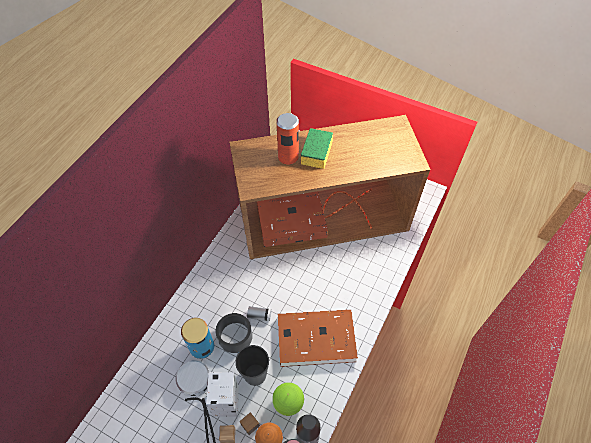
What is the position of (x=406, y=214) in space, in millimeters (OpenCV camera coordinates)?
(326, -21, 1486)

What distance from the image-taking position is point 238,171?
1285mm

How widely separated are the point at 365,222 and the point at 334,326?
14.14 inches

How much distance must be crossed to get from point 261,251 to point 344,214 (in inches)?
11.07

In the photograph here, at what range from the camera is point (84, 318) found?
125.9cm

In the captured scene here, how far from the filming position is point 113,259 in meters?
1.27

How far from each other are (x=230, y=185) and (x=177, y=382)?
28.80 inches

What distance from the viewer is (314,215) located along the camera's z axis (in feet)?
4.91

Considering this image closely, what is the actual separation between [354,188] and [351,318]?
451mm

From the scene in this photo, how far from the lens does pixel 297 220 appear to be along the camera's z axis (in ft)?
4.88

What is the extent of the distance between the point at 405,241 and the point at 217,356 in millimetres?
637

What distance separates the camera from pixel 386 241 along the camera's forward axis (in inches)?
59.22

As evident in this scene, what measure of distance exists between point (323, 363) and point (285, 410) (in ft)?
0.56

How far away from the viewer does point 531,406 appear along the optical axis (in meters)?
1.06

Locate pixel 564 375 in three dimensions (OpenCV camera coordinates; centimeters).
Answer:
(118.7, 67.9, 220.8)

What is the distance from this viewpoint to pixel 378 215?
1.54 metres

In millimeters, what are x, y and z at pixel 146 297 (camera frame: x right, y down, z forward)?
(-447, 228, 1510)

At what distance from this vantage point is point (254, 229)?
1515 mm
